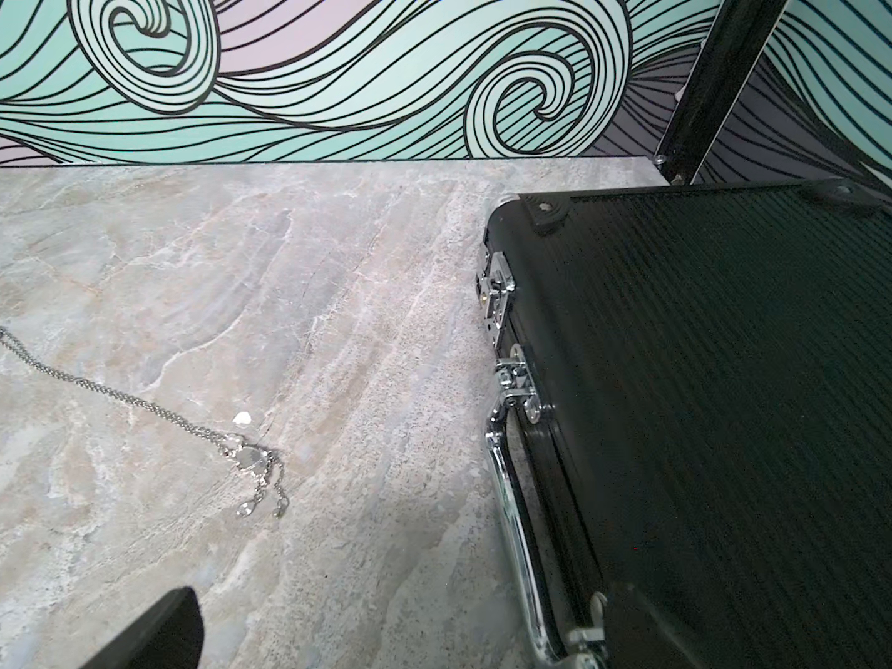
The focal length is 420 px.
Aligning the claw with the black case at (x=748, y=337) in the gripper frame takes 13.6 centimeters to the right and 2.6 centimeters up.
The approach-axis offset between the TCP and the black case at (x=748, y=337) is 9.1 centimeters.
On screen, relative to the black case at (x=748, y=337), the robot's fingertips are lower.
